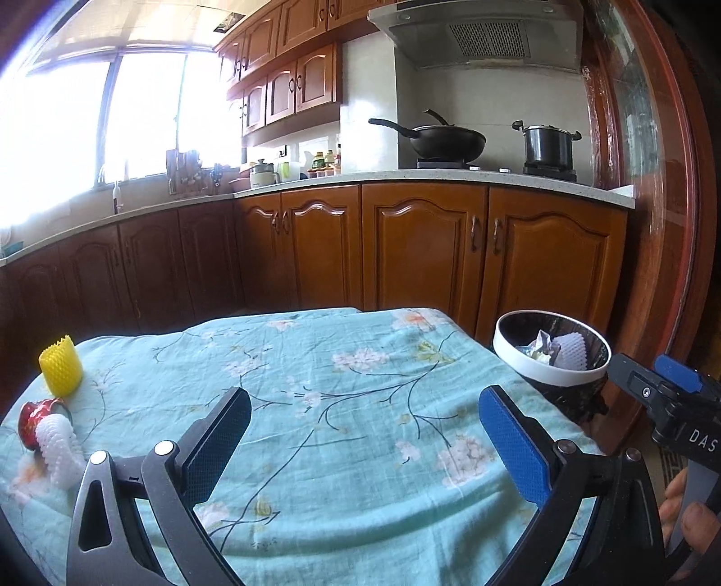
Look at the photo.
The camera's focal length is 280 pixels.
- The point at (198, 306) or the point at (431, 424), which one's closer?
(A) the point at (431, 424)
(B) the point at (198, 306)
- (A) the point at (431, 424)
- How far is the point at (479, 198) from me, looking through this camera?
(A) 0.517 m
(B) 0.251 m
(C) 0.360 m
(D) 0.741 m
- (D) 0.741 m
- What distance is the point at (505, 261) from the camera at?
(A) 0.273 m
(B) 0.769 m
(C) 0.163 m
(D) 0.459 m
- (B) 0.769 m
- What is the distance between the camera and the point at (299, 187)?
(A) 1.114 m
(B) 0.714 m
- (A) 1.114 m
